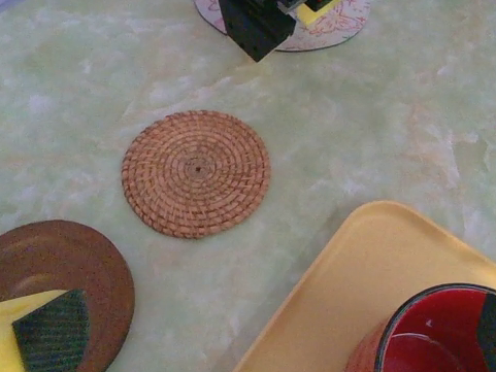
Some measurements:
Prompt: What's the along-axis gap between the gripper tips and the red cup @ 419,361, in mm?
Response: 80

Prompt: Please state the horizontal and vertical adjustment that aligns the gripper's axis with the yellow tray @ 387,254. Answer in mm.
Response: right by 71, then down by 116

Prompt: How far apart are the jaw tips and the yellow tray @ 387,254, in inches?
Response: 7.7

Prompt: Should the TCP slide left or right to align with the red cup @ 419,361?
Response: right

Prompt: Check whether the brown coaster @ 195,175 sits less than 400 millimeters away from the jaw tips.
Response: yes

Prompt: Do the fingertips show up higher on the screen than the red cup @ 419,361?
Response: yes

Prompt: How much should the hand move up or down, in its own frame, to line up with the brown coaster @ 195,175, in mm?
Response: down by 81

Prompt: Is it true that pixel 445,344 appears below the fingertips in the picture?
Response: yes

